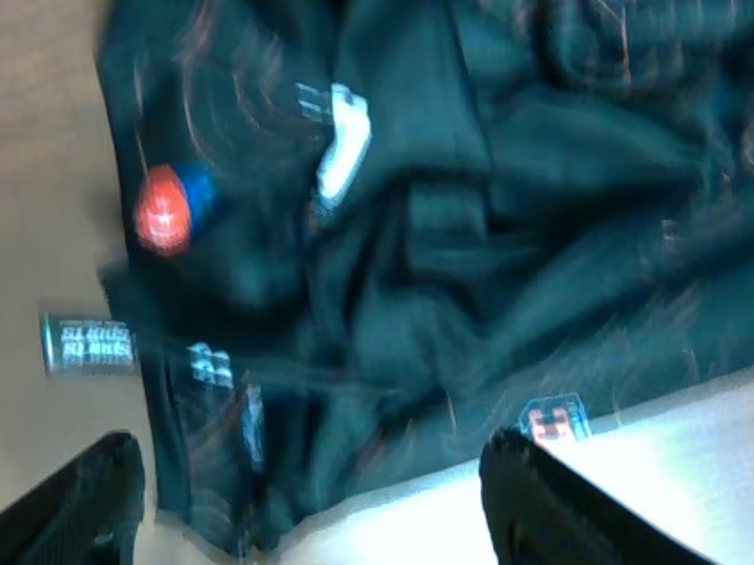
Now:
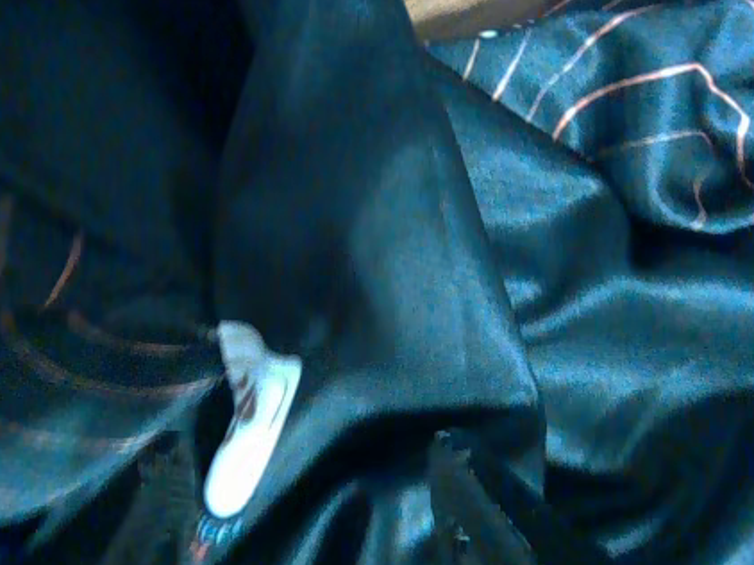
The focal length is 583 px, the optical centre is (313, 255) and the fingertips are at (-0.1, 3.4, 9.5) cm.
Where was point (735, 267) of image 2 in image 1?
[606, 105]
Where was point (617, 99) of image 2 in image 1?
[543, 6]
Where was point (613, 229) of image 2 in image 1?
[537, 79]
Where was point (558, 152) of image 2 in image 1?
[513, 36]
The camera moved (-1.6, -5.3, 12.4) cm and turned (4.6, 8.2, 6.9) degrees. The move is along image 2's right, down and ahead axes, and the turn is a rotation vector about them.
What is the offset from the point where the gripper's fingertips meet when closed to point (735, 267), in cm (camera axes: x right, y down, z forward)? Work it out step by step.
In image 1: (606, 105)
Lens distortion: small
Corrected for the turn = (606, 105) rotated by (-4.6, -8.2, -6.9) degrees = (488, 134)
Disparity in x = 488 − 735 = -247 px
Pixels from centre = 488 − 313 = 175 px
Depth = (focal length × move right − pixels from centre × move ahead) ÷ disparity = (583 × (-1.6) − 175 × 12.4) ÷ (-247) = (-932.8 − 2170) ÷ (-247) = -3102.8 ÷ (-247) = 12.6 cm
Right of the camera = (x − centre x) × depth ÷ focal length = (735 − 313) × 12.6 ÷ 583 = 9.1 cm
Down from the camera = (y − centre y) × depth ÷ focal length = (267 − 255) × 12.6 ÷ 583 = 0.3 cm
From the fingertips = (right, down, depth) − fingertips = (9.1, 0.3, 12.6) − (-0.1, 3.4, 9.5) = (9.2, -3.1, 3.1) cm
Between the fingers? no
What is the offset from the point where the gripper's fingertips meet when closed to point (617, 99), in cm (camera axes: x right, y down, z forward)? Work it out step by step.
In image 1: (543, 6)
Lens distortion: small
Corrected for the turn = (543, 6) rotated by (-4.6, -8.2, -6.9) degrees = (420, 49)
Disparity in x = 420 − 617 = -197 px
Pixels from centre = 420 − 313 = 107 px
Depth = (focal length × move right − pixels from centre × move ahead) ÷ disparity = (583 × (-1.6) − 107 × 12.4) ÷ (-197) = (-932.8 − 1326.8) ÷ (-197) = -2259.6 ÷ (-197) = 11.5 cm
Right of the camera = (x − centre x) × depth ÷ focal length = (617 − 313) × 11.5 ÷ 583 = 6.0 cm
Down from the camera = (y − centre y) × depth ÷ focal length = (99 − 255) × 11.5 ÷ 583 = -3.1 cm
From the fingertips = (right, down, depth) − fingertips = (6.0, -3.1, 11.5) − (-0.1, 3.4, 9.5) = (6.1, -6.5, 2.0) cm
Between the fingers? no
